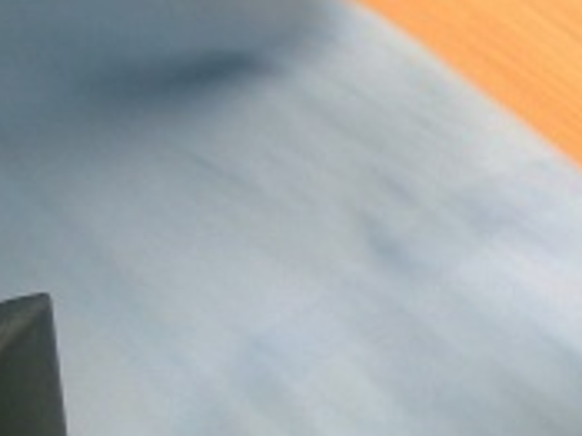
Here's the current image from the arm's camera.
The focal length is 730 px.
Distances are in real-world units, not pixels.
<question>What is the direct line distance between pixel (530, 44) and pixel (241, 394)? Tell me briefly.</question>
<answer>roughly 0.112 metres</answer>
<question>How do pixel (48, 34) and pixel (118, 337) compare, which is closer to the camera? Tell me briefly.</question>
<answer>Looks like pixel (118, 337).</answer>
<question>What's the range from the camera to pixel (261, 61)? Tell me briefly.</question>
<answer>I'd say 0.178 metres.</answer>
<question>Between pixel (530, 44) and pixel (241, 394), which is nearer the lens? Tell me briefly.</question>
<answer>pixel (241, 394)</answer>
<question>distance from pixel (187, 347) to pixel (118, 337)? Tell me briefly.</question>
<answer>It comes to 0.014 metres.</answer>
<question>Say the depth of pixel (513, 324). Tell me briefly.</question>
<answer>0.140 metres from the camera.</answer>
